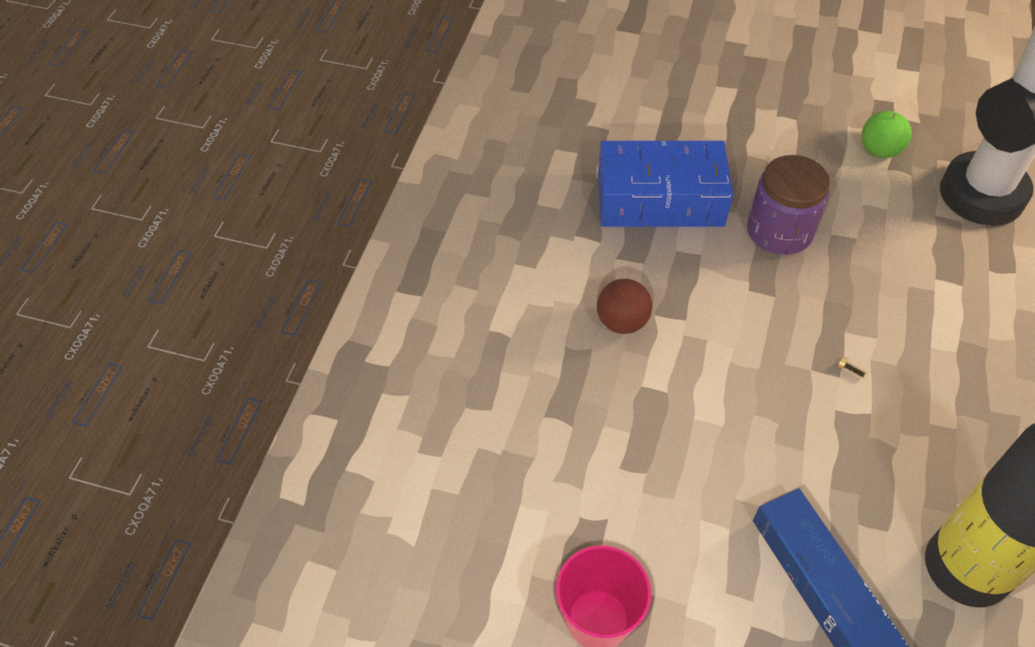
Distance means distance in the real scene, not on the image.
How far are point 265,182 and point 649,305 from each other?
1352 mm

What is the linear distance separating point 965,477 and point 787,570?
0.24m

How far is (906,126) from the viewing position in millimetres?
1311

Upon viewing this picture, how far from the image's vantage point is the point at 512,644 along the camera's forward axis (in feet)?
3.18

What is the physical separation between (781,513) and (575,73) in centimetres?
75.2

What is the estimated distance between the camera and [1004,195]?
49.75 inches

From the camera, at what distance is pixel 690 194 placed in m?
1.23

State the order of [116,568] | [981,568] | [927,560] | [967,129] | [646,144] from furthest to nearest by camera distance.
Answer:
[116,568]
[967,129]
[646,144]
[927,560]
[981,568]

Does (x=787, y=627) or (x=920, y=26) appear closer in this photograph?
(x=787, y=627)

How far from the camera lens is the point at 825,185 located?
1.18m

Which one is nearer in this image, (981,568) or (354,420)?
(981,568)

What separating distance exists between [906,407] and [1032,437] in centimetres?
30.0

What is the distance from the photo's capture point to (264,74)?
2.45 meters

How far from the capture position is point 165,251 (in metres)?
2.12

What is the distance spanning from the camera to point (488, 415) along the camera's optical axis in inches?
44.12

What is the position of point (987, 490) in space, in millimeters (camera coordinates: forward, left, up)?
(879, -426, -151)

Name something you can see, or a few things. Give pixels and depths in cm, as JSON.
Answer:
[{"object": "bolt", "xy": [849, 366], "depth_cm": 114.5}, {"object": "ball", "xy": [624, 306], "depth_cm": 113.4}]

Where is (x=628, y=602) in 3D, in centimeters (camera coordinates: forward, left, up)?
(97.1, -11.1, -27.8)
